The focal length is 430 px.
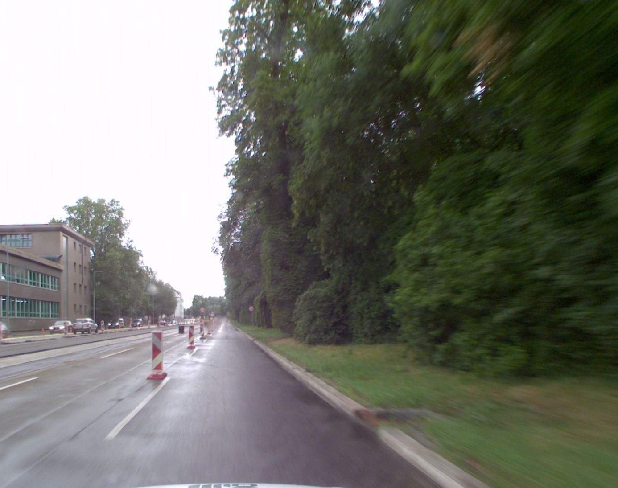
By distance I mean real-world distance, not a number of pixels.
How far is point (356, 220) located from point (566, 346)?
1009 cm

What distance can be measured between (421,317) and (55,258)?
65671 mm

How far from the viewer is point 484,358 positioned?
929cm

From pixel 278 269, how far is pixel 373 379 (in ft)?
58.5

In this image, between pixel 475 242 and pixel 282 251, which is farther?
pixel 282 251

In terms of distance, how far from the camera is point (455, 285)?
10427 millimetres

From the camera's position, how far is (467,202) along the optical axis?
13052mm

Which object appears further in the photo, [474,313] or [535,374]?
[474,313]

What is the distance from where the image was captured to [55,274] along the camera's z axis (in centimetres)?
6030

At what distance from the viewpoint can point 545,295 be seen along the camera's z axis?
8.82m

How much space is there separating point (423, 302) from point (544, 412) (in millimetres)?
4791

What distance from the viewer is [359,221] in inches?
706

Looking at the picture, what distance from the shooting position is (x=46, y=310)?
56.3 m

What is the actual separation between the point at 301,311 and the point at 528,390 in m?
14.4

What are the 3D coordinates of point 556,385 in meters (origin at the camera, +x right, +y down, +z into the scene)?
(3.61, 2.16, 7.18)

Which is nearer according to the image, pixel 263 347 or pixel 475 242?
pixel 475 242

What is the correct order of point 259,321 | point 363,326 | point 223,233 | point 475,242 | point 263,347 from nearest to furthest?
point 475,242 < point 363,326 < point 263,347 < point 223,233 < point 259,321

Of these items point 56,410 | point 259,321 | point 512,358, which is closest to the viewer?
point 56,410

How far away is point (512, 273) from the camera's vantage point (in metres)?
9.28

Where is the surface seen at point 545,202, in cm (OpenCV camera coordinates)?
(414, -63, 925)

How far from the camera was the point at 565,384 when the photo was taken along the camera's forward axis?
285 inches

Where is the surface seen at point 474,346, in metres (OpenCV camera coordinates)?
(3.31, 2.17, 9.68)

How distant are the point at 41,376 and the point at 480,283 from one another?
10274mm
